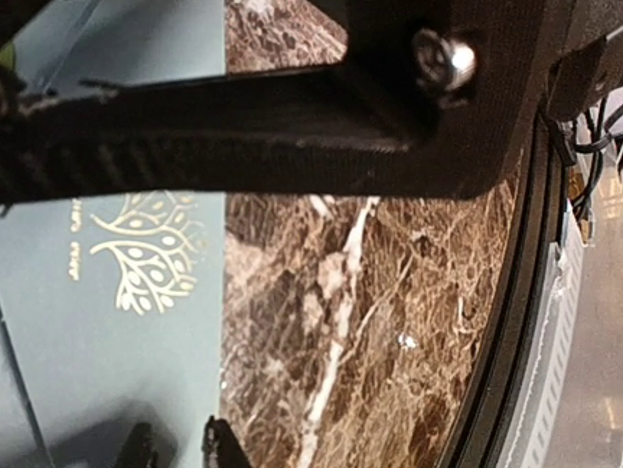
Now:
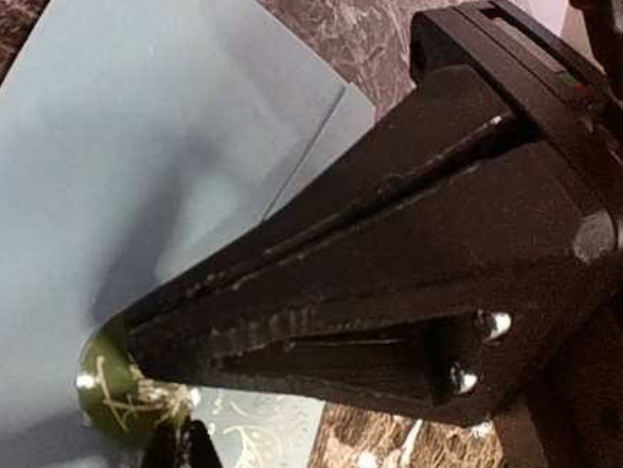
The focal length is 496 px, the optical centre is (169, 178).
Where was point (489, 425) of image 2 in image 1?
[472, 227]
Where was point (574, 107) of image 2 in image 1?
out of view
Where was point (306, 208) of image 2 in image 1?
moved
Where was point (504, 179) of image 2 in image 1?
out of view
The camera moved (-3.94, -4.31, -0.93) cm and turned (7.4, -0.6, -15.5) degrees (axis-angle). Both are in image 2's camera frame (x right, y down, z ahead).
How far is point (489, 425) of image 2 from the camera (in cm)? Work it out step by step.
In image 1: (472, 227)
Lens distortion: too large to triangulate
Estimated depth ≈ 19.1 cm
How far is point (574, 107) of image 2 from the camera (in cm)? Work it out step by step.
In image 1: out of view, so can't triangulate
Estimated depth ≈ 6.4 cm
